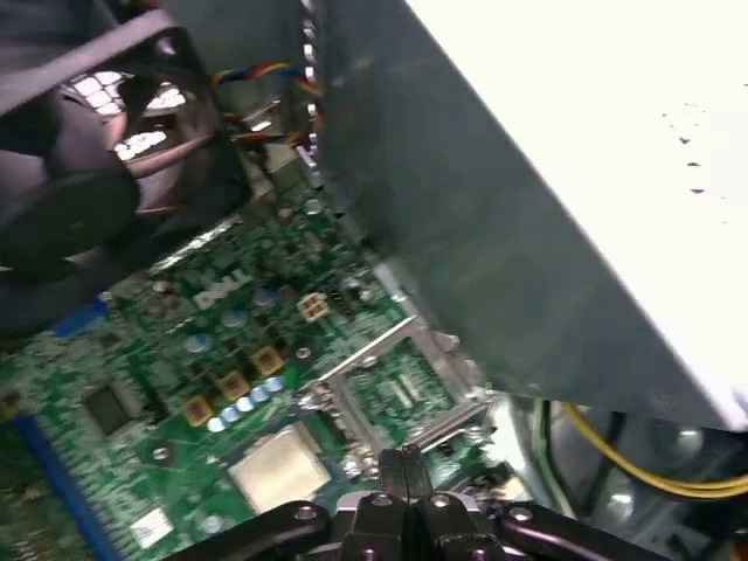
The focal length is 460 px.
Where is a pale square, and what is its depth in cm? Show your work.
Pixel: (281, 469)
Opposite edges: (248, 498), (311, 452)
Size in pixels = sqrt((311 - 248)^2 + (498 - 452)^2) = 78 px
True size: about 3.3 cm
Distance from the camera = focal length * true size / size in pixels = 460 * 3.3 / 78 = 19.5 cm
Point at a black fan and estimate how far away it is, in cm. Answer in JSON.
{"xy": [81, 175], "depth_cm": 10.8}
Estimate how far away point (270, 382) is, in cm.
20.4
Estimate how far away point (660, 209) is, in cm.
8.8
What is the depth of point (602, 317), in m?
0.097
